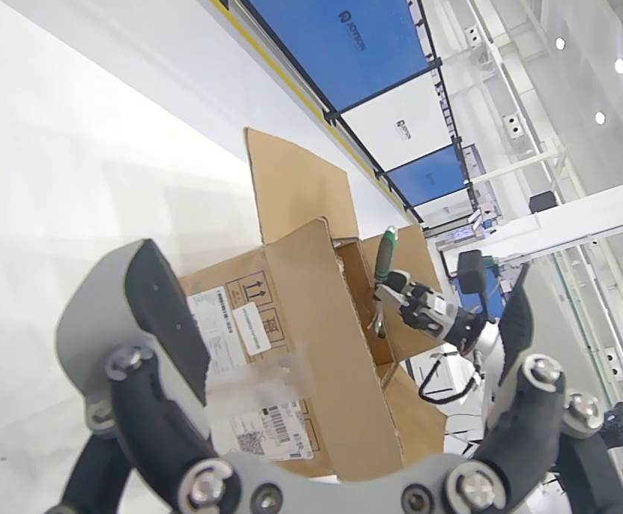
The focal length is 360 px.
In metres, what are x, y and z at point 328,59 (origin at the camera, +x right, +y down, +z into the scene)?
(0.131, -1.565, 2.775)

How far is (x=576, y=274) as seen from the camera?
6.128 metres

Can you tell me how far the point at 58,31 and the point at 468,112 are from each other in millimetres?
6123

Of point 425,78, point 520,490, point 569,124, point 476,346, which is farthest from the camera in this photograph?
point 569,124

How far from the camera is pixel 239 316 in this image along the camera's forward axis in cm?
32.8

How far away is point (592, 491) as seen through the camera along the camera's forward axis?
0.066 metres

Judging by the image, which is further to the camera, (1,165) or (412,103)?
(412,103)

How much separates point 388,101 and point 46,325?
345.8 cm

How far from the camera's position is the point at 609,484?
0.066m

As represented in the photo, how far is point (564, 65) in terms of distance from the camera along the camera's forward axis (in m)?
5.593

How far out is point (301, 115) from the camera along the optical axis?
9.623ft

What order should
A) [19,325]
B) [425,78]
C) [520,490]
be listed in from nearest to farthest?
[520,490] < [19,325] < [425,78]

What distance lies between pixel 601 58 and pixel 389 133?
4005mm

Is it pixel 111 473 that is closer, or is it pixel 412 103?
pixel 111 473

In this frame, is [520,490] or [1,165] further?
[1,165]

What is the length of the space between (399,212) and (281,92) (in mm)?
2822

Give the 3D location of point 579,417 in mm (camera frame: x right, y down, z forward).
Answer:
(60, 37, 75)

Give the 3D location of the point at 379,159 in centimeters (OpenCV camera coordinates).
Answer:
(81.0, -115.5, 418.4)

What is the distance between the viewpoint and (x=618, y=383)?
18.432 feet

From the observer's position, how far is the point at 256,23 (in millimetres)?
2534

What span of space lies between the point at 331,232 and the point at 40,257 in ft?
1.095

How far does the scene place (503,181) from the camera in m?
5.951

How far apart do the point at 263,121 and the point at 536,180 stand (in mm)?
5557
